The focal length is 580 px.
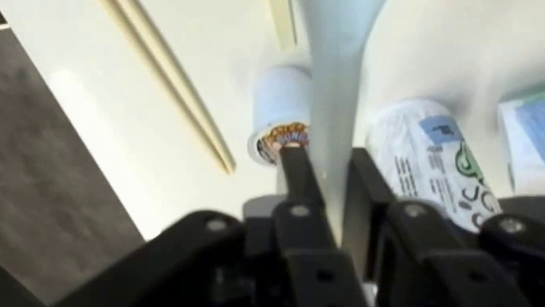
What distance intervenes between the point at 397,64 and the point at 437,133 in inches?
1.98

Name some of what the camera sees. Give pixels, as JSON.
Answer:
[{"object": "pale spoon", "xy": [339, 20]}]

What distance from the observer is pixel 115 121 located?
0.380 meters

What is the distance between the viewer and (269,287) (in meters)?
0.124

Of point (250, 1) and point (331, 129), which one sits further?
point (250, 1)

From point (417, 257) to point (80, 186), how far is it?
210.3 cm

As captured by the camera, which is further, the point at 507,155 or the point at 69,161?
the point at 69,161

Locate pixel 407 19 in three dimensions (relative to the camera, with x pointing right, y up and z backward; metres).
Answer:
(0.075, 0.075, -0.332)

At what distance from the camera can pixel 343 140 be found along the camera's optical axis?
164 mm

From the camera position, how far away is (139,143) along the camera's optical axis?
0.402 metres

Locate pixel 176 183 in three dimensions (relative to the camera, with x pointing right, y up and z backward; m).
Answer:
(-0.075, -0.023, -0.449)

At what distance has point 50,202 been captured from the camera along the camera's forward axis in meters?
2.158

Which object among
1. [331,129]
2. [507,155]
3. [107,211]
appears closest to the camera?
[331,129]

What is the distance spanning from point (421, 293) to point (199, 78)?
0.263m

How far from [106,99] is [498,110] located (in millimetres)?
257

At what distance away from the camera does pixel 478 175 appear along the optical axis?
14.23 inches

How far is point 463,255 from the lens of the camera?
10.8 cm

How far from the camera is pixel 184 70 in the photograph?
0.345 meters
